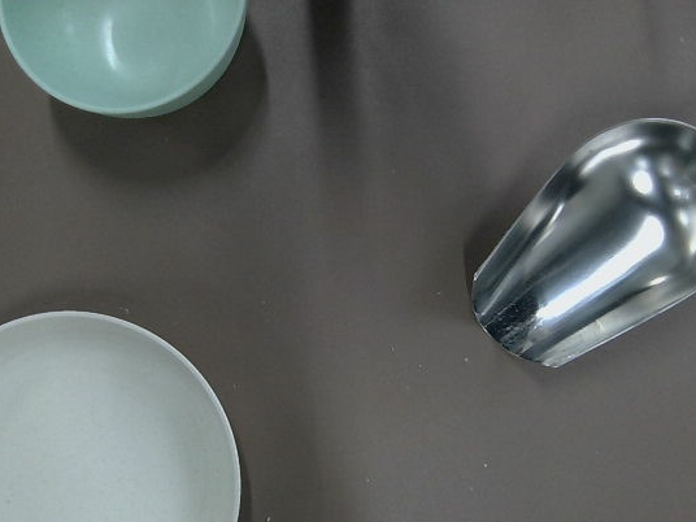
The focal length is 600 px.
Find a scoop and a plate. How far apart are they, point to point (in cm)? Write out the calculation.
Scoop: pixel (638, 221), depth ≈ 32.7 cm
Plate: pixel (81, 477), depth ≈ 36.7 cm
Difference across the image ≈ 35.4 cm
Depth difference = 36.7 − 32.7 = 4.0 cm
Total distance = √(difference across the image² + depth difference²) = √(35.4² + 4.0²) = 35.6 cm
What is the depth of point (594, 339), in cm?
33.5
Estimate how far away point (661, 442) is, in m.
0.349
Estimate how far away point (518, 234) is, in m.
0.334
